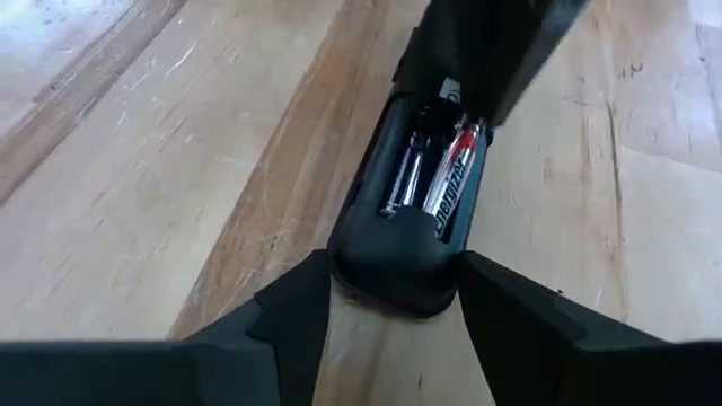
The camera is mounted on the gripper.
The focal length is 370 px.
The gripper, to aim squarely at the remote located at (397, 231), must move in the image up.
Looking through the camera, the remote located at (397, 231) is about 10 centimetres away.
